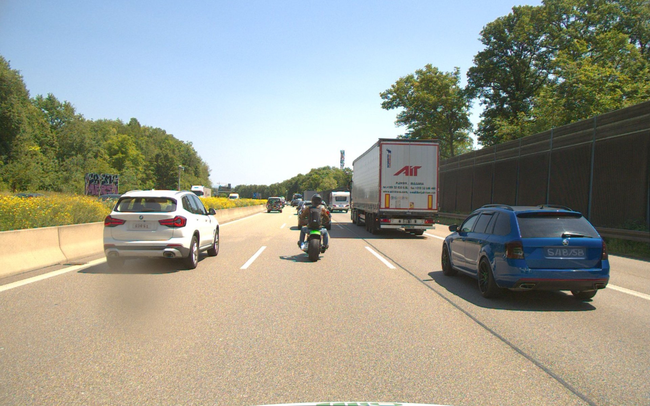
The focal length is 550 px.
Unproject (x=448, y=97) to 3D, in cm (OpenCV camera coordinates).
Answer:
(1644, -1358, 7599)

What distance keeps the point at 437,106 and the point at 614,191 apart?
181 ft

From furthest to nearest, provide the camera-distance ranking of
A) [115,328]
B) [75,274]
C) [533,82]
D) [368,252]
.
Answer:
[533,82] → [368,252] → [75,274] → [115,328]

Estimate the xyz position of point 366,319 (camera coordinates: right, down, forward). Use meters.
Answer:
(0.46, 1.48, 7.07)

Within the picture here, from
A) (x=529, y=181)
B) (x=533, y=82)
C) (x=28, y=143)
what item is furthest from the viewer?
(x=533, y=82)

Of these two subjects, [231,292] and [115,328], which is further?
[231,292]

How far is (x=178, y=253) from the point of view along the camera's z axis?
1058 cm

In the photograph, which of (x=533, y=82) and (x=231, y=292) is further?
(x=533, y=82)

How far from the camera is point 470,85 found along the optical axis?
73.9m

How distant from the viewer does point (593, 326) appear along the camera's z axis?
6898 millimetres

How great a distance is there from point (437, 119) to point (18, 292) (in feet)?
236

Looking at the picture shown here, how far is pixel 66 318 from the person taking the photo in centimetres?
699

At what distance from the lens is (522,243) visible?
7820 millimetres

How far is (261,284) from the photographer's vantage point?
10.1 meters

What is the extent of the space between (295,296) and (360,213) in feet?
81.4

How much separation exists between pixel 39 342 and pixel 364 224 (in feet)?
92.3

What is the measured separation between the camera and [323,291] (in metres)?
9.21

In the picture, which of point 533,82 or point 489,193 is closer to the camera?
point 489,193

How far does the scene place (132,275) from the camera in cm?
1100

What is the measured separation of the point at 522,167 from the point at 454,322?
83.0 ft

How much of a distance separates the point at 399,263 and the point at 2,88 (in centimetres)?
6236

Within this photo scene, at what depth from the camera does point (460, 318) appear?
7239 millimetres

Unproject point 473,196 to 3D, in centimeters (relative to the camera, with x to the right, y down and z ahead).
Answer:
(1014, -26, 3878)
